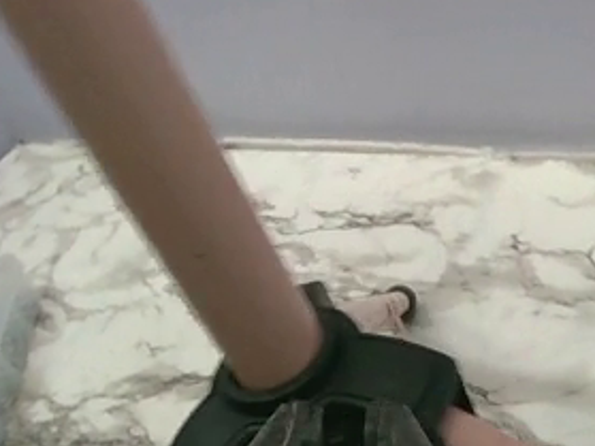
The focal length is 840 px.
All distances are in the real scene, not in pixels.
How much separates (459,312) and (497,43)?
18.9cm

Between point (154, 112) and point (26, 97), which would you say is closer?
point (154, 112)

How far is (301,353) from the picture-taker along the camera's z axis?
6.07 inches

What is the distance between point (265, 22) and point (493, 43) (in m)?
0.193

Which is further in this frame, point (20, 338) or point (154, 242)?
point (20, 338)

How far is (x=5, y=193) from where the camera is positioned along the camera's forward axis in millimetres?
882

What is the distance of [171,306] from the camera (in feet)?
1.966

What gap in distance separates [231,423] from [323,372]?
0.070ft

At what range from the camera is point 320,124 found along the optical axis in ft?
2.317

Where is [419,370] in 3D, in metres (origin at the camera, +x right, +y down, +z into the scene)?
(0.023, 0.027, 0.152)

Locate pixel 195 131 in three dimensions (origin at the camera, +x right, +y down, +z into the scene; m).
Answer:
(-0.015, -0.014, 0.134)

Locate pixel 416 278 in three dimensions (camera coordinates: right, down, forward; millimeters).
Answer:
(74, 35, 515)

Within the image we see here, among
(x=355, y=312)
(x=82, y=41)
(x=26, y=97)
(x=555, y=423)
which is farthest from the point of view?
(x=26, y=97)

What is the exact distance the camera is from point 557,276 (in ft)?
1.529

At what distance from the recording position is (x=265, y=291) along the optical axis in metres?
0.147

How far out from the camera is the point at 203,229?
13.8cm

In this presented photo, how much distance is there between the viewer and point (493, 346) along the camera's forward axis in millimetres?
443

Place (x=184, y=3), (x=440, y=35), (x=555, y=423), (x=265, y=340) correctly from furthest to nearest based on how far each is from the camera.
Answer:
(x=184, y=3)
(x=440, y=35)
(x=555, y=423)
(x=265, y=340)

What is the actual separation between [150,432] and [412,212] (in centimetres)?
22.5

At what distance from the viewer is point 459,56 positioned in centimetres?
57.9

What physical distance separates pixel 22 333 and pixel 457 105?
357 millimetres

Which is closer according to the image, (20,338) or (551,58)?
(551,58)

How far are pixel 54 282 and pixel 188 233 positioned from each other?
1.924ft
